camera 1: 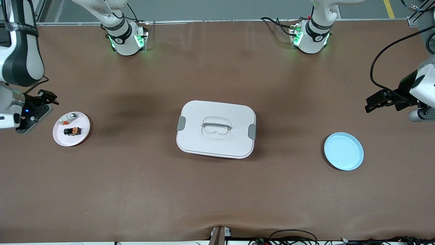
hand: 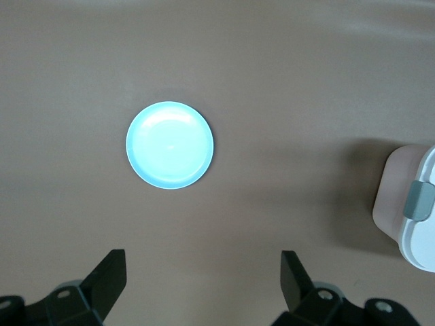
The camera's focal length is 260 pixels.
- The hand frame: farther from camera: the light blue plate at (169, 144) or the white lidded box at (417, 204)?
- That would be the light blue plate.
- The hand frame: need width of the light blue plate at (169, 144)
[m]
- 0.187 m wide.
